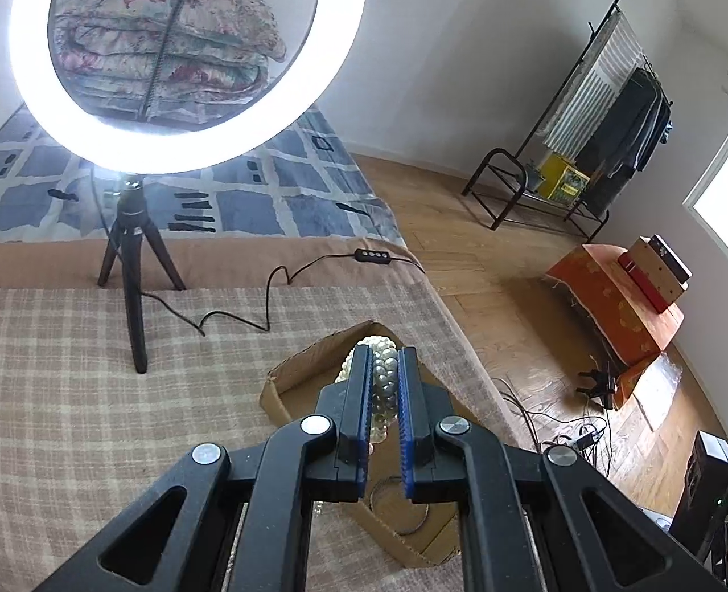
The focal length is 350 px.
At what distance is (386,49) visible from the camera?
132.0cm

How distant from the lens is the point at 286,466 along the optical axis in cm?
6.8

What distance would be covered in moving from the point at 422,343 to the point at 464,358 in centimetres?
7.2

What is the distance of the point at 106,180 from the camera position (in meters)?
0.482

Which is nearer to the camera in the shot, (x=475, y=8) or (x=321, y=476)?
(x=321, y=476)

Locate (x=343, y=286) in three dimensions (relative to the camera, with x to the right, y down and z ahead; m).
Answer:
(-0.032, -0.014, 0.545)

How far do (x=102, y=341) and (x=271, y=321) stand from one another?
0.223m

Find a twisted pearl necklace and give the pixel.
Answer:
[381, 392]

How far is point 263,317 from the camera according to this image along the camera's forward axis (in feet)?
1.468

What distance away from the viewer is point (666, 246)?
1.375m

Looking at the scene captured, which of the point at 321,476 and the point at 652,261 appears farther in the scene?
the point at 652,261

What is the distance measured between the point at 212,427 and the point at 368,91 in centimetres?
161.1

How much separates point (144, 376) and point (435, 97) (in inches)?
71.67

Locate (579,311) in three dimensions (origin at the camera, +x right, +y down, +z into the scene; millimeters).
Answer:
(1065, 98, 1516)

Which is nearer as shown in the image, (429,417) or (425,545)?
(429,417)

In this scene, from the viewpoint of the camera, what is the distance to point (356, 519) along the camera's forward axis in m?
0.311

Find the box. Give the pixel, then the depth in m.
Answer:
[290,386], 0.391 m

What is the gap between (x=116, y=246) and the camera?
11.24 inches

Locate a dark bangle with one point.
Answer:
(397,505)

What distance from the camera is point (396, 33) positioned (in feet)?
4.143
